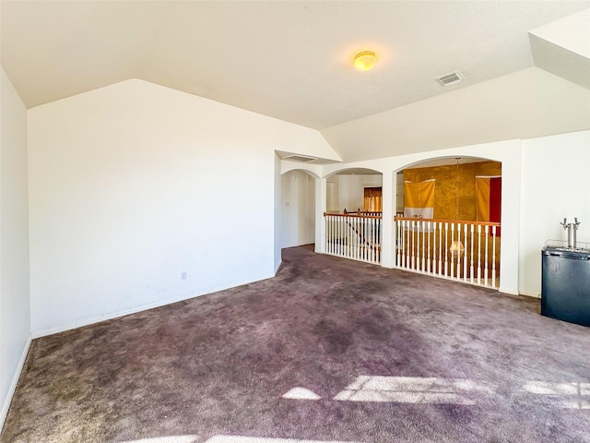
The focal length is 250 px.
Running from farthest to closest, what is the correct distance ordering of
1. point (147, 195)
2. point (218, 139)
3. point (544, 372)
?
point (218, 139) → point (147, 195) → point (544, 372)

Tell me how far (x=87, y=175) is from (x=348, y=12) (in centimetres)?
313

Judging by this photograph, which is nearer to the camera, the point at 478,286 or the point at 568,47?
the point at 568,47

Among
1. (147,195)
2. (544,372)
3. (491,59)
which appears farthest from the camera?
(147,195)

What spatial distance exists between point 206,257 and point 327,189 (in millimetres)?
6258

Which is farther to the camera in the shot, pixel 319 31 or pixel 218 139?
pixel 218 139

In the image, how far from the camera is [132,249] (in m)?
3.15

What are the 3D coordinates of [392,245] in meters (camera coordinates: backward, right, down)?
(-5.44, 2.13, 0.51)

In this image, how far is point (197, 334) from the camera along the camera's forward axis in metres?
2.64

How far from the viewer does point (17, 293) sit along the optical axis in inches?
84.0

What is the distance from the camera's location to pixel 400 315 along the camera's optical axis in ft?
10.2

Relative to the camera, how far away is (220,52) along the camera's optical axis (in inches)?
100

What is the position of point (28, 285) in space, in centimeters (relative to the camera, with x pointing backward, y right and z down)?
(-248, -266, 64)

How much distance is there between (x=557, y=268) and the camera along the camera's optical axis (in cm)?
294

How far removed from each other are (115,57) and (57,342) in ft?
9.43

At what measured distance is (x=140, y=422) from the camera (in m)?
1.56

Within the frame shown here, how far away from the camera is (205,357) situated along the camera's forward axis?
2.24 m

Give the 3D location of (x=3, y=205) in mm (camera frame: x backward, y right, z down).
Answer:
(-1807, -2118, -117)

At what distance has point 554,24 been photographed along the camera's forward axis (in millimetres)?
2041

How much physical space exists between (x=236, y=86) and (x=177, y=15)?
130cm

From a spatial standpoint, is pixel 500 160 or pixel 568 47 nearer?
pixel 568 47

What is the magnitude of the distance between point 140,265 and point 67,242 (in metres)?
0.77

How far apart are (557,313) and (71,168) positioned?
228 inches
